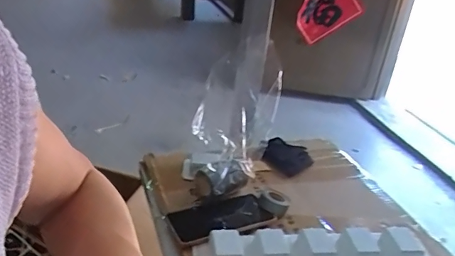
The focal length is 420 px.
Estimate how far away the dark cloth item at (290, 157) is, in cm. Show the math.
Endpoints: (265, 148), (311, 165)
Physical size ≈ 9.9 cm
Size in pixels = √((311 − 265)² + (165 − 148)²) = 49 px
Depth = focal length × physical size ÷ size in pixels = 420 × 9.9 ÷ 49 = 84.9 cm
